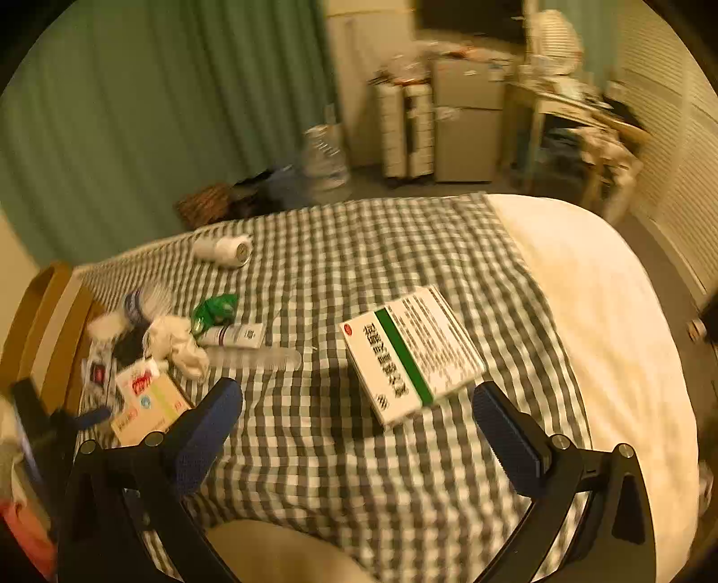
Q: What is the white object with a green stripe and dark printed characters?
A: It is a printed cardboard box.
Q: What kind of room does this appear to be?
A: It appears to be a bedroom with a bed in the foreground.
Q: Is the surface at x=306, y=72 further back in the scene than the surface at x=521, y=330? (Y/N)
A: Y
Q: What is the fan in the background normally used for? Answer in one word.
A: Cooling
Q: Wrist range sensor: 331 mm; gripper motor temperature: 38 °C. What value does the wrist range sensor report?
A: The wrist range sensor reports 331 mm.
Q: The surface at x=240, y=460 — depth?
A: 211 mm
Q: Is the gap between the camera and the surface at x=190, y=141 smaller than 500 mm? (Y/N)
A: N
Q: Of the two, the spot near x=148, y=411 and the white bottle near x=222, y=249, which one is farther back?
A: the white bottle
